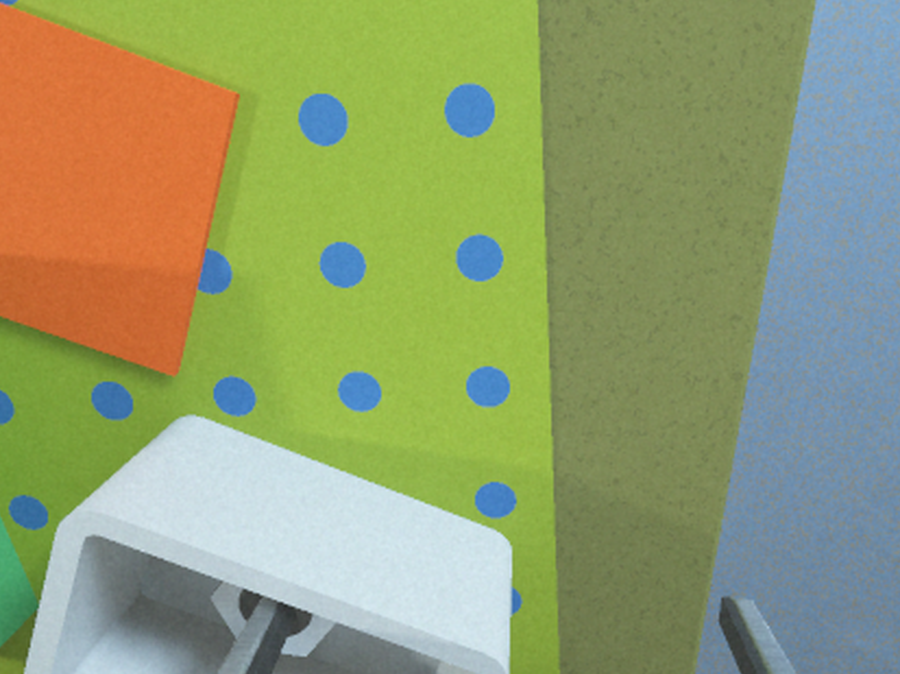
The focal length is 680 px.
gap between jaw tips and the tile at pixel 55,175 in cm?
15.4 cm.
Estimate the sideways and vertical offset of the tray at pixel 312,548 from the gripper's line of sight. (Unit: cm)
4.7 cm left / 1.2 cm up.
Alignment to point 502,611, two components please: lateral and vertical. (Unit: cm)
0.1 cm left / 0.8 cm down.
